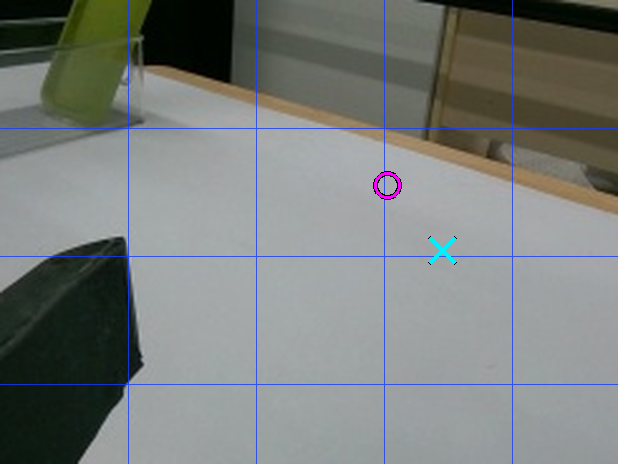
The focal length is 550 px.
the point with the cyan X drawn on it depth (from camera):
33cm
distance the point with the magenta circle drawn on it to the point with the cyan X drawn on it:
10cm
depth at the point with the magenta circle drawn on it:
41cm
